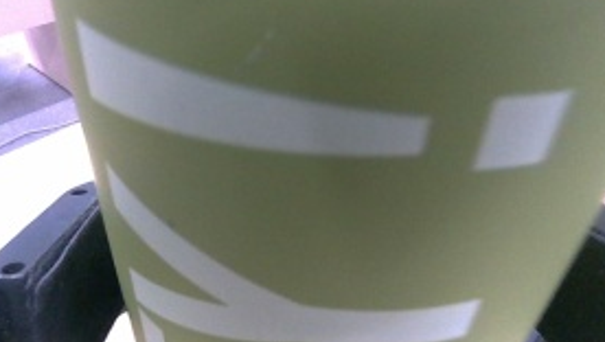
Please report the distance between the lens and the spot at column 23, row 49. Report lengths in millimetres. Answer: 2083 millimetres
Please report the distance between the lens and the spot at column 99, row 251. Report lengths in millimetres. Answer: 79 millimetres
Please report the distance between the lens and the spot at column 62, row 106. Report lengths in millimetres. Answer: 1702 millimetres
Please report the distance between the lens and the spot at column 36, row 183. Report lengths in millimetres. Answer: 311 millimetres
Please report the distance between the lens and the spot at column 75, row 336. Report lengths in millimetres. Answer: 73 millimetres
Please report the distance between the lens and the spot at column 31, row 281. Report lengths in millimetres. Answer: 63 millimetres
